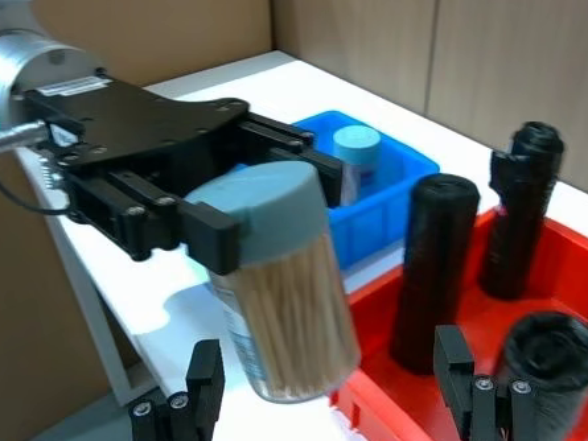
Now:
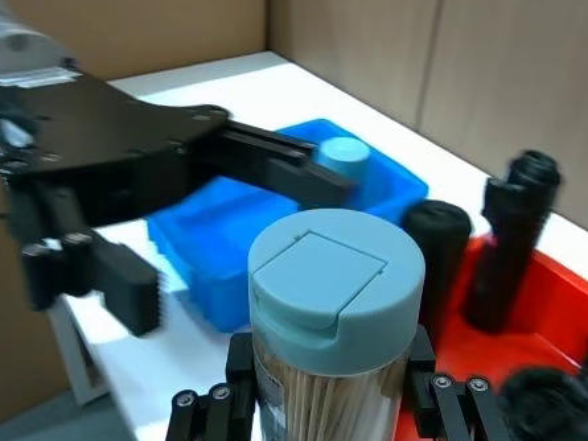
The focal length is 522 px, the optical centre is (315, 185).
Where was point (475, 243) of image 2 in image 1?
[486, 215]
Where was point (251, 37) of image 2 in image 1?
[258, 38]
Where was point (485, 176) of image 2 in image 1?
[491, 151]
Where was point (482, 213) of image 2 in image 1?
[490, 185]
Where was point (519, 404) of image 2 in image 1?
[527, 346]
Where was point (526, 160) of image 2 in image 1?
[528, 131]
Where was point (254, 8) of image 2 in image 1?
[258, 10]
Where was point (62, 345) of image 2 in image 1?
[101, 348]
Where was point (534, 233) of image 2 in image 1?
[542, 200]
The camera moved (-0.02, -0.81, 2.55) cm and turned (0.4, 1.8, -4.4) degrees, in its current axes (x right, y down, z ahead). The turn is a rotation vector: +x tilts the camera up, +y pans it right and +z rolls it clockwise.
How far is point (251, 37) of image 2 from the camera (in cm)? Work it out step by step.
Same point in image 1: (258, 38)
Lens distortion: small
With the camera's turn undone = (258, 38) rotated by (-0.4, -1.8, 4.4) degrees = (253, 37)
Parallax in x = 253 - 251 = 2 px, too small to triangulate
Depth by eye ≈ 94.1 cm
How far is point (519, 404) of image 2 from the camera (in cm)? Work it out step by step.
Same point in image 1: (527, 346)
Lens distortion: small
With the camera's turn undone = (527, 346) rotated by (-0.4, -1.8, 4.4) degrees = (496, 363)
Parallax in y = 363 - 404 = -41 px
Pixels from centre = 363 - 185 = 178 px
Depth = (focal length × move down - pixels from centre × move ahead) / parallax = (522 × (-0.81) - 178 × 2.55) / (-41) = (-422.82 - 453.9) / (-41) = -876.72 / (-41) = 21.4 cm
